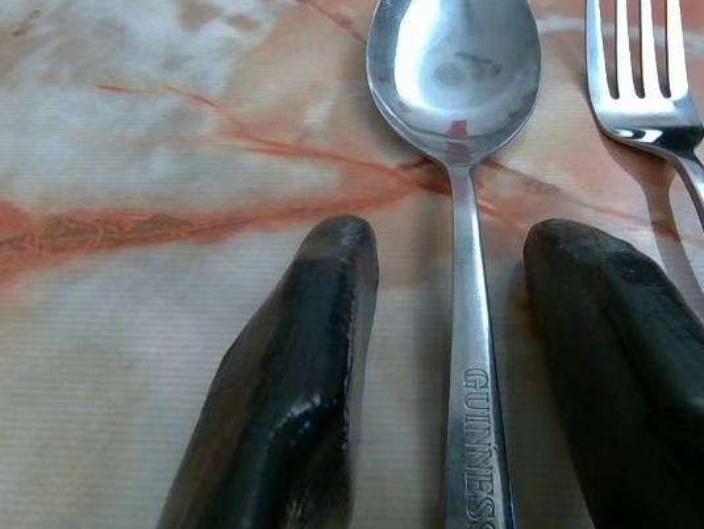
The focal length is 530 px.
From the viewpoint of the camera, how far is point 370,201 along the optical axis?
12.0 centimetres

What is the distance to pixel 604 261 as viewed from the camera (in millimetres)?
75

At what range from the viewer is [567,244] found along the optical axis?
0.275 feet

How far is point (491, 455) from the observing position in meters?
0.078

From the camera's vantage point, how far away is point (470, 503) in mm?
74
